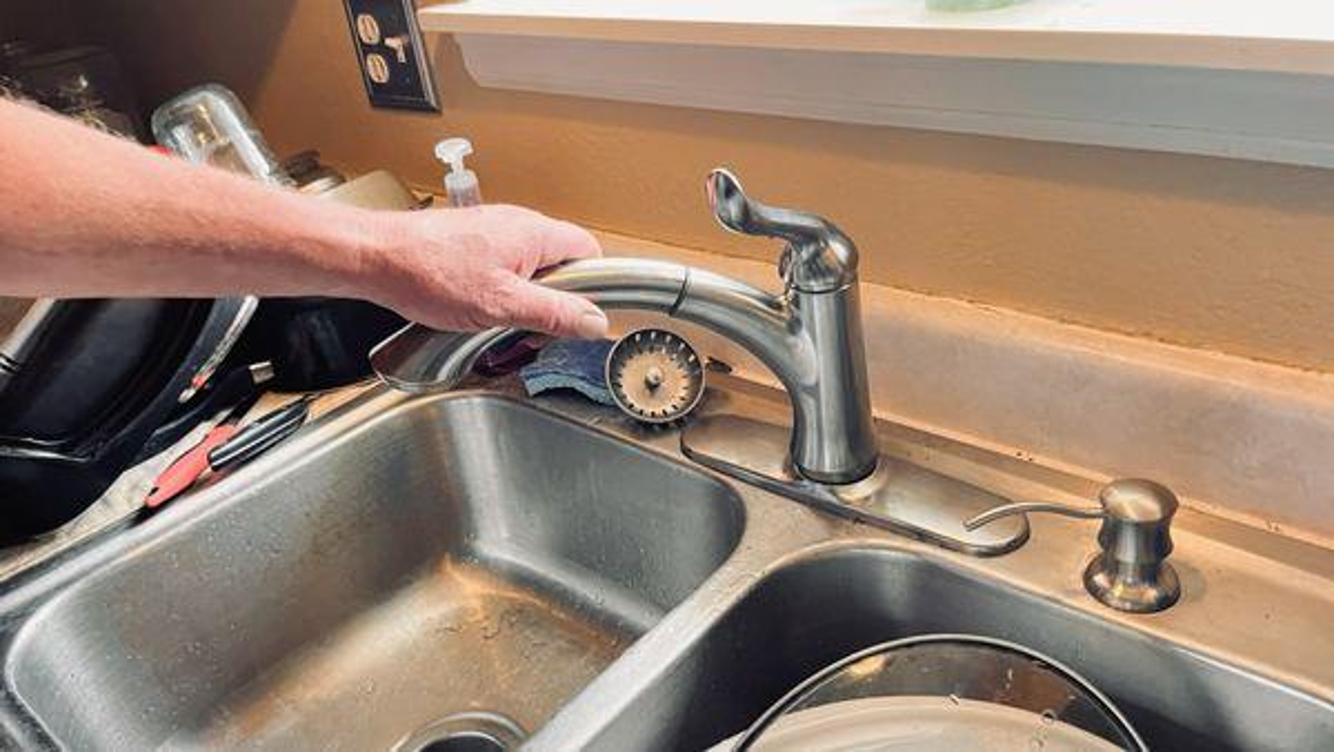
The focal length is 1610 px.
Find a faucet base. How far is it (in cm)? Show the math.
Position in the image: (854, 501)
Opposite edges: (681, 434), (1023, 537)
Apparent size = √((1023 - 681)² + (537 - 434)²) = 357 px
Real size ≈ 23.5 cm
Depth = focal length · real size / apparent size = 1610 · 23.5 / 357 = 106.0 cm
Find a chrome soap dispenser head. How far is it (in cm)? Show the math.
Position in the image: (1121, 543)
Opposite edges: (1003, 506), (1179, 579)
Apparent size = √((1179 - 1003)² + (579 - 506)²) = 191 px
Real size ≈ 11.1 cm
Depth = focal length · real size / apparent size = 1610 · 11.1 / 191 = 93.6 cm
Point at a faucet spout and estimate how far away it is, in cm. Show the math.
Position in the image: (714, 308)
Opposite edges: (376, 348), (861, 374)
Apparent size = √((861 - 376)² + (374 - 348)²) = 486 px
Real size ≈ 30.8 cm
Depth = focal length · real size / apparent size = 1610 · 30.8 / 486 = 102.0 cm
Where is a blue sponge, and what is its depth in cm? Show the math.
Position in the image: (570, 370)
Opposite edges: (519, 372), (605, 368)
Apparent size = √((605 - 519)² + (372 - 368)²) = 86 px
Real size ≈ 6.6 cm
Depth = focal length · real size / apparent size = 1610 · 6.6 / 86 = 123.6 cm
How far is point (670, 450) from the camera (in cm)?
115.2
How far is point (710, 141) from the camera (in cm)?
117.3
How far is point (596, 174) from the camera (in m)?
1.279
